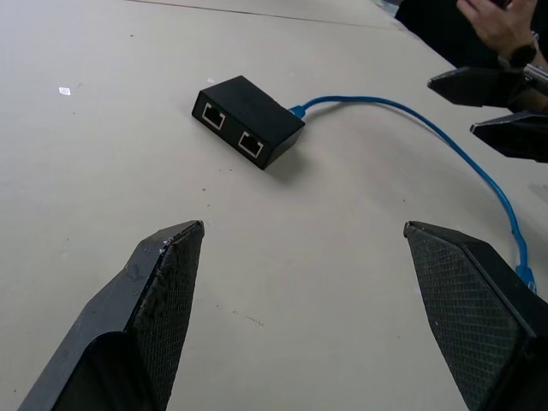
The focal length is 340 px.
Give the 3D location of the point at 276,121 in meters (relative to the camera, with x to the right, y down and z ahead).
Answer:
(0.002, -0.056, 0.217)

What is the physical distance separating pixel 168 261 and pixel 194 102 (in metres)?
0.172

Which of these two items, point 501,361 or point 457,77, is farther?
point 457,77

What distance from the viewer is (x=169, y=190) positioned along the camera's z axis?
0.168 metres

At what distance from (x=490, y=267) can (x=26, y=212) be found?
0.513ft

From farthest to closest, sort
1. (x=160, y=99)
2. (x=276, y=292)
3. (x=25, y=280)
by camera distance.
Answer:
(x=160, y=99) > (x=276, y=292) > (x=25, y=280)

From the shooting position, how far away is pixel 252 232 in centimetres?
17.4

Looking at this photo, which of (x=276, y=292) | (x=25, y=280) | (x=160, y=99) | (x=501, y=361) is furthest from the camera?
(x=160, y=99)

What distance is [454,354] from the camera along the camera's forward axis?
0.074m

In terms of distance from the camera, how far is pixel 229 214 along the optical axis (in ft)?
0.575

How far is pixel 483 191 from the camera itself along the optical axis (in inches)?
12.48

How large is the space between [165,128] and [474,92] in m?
0.219

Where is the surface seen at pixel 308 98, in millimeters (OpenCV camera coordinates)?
(30, -94, 288)

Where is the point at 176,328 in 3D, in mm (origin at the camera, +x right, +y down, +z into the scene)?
(-22, 28, 77)

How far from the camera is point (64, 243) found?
0.131m

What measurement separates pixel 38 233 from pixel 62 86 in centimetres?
9.4

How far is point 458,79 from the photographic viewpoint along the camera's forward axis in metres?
0.239

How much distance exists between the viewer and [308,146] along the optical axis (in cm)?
24.3

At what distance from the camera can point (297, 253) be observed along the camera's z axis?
0.177 metres

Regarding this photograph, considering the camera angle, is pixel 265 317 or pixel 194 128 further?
pixel 194 128

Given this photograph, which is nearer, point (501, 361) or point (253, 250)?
point (501, 361)

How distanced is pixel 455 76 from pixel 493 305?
0.225 metres

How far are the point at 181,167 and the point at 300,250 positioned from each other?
0.078m
